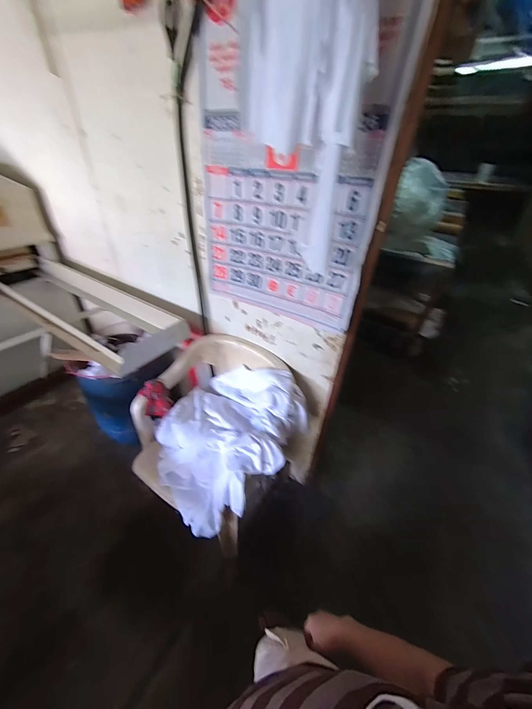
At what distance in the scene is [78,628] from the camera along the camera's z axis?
0.977 metres

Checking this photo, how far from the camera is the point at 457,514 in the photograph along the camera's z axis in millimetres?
1444

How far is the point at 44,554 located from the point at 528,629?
77.81 inches

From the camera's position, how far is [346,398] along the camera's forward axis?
2150 millimetres

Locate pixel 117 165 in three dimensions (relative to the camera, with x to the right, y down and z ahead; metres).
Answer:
(-0.594, -0.757, 1.078)

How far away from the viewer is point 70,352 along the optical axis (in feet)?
4.065

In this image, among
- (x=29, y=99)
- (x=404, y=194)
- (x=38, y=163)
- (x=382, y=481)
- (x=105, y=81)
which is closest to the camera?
(x=105, y=81)

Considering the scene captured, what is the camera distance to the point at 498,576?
121.3 cm

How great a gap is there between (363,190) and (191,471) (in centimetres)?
103.0

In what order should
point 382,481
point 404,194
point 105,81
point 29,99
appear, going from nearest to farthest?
point 105,81 → point 29,99 → point 382,481 → point 404,194

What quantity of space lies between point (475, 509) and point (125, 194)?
2.244 metres

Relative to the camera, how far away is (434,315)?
6.802ft

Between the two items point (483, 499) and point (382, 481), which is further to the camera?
point (382, 481)

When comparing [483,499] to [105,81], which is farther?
[483,499]

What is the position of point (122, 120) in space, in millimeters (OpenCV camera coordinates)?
(-508, -826, 952)

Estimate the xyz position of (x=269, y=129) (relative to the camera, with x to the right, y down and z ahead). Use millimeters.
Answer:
(6, -385, 460)

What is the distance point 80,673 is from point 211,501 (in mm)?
698

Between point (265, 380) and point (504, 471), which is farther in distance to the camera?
point (504, 471)

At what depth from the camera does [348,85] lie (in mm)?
385

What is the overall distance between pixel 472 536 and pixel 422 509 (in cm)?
26.2

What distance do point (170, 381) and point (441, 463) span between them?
62.22 inches

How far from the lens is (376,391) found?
1.994m

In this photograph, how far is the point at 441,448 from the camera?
1581mm
